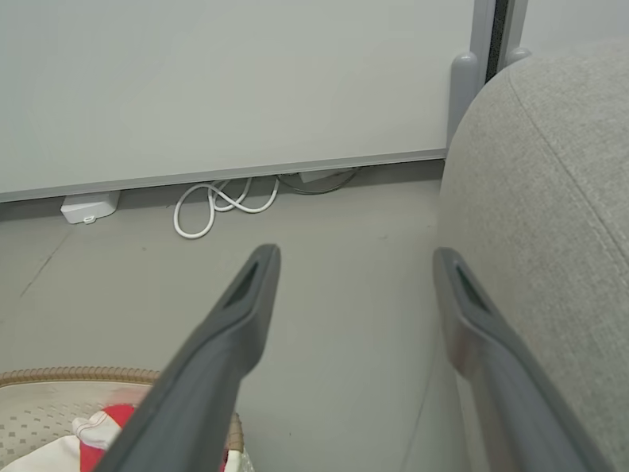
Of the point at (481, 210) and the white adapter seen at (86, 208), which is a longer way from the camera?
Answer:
The white adapter seen at (86, 208)
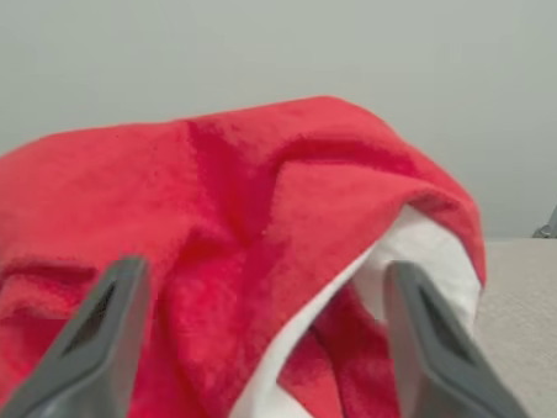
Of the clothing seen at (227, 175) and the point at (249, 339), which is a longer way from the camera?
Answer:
The clothing seen at (227, 175)
